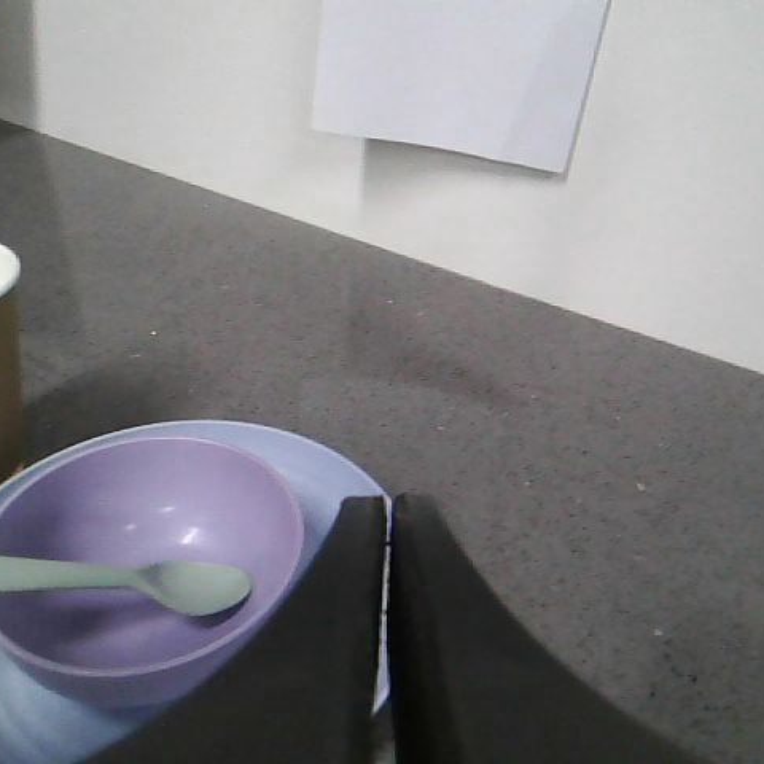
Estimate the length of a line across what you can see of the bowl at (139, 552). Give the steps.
Actual size ≈ 13.8 cm
Edge pixels: (24, 668), (241, 451)
Apparent size = √((241 − 24)² + (668 − 451)²) = 307 px
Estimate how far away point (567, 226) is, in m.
0.654
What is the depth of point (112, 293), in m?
0.638
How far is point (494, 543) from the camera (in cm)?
44.5
